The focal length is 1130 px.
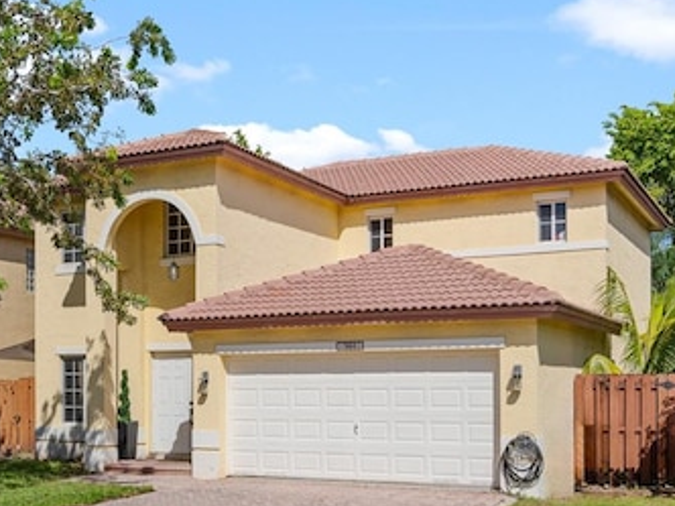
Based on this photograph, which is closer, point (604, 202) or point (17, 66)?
point (17, 66)

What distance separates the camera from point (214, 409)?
21098 mm

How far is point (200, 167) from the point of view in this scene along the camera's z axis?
73.8ft

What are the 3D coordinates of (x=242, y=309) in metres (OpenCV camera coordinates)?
(-1.74, 1.05, 20.85)

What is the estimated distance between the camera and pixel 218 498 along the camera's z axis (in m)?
18.1

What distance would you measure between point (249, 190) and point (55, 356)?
5.67 m

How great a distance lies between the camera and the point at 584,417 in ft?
65.9

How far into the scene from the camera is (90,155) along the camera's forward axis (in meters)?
19.1

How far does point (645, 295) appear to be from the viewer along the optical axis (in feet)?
97.0

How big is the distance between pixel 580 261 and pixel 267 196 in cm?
700

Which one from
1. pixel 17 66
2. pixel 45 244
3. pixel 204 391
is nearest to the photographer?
pixel 17 66

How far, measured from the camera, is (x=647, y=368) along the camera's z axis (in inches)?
926

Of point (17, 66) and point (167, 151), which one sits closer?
point (17, 66)

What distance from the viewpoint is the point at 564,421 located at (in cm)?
1952

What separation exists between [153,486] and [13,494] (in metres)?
2.63

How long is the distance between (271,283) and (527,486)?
644 cm

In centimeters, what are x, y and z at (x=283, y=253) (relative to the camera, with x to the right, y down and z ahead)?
(-120, 0, 2509)

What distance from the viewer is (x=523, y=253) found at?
85.5ft

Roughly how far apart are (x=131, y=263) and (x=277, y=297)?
17.7ft

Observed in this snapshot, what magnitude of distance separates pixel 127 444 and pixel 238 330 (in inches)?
186

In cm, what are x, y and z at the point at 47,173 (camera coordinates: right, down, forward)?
(-489, -134, 1875)

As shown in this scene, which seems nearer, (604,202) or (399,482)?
(399,482)

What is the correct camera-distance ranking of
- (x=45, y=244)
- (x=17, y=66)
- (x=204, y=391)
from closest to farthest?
1. (x=17, y=66)
2. (x=204, y=391)
3. (x=45, y=244)
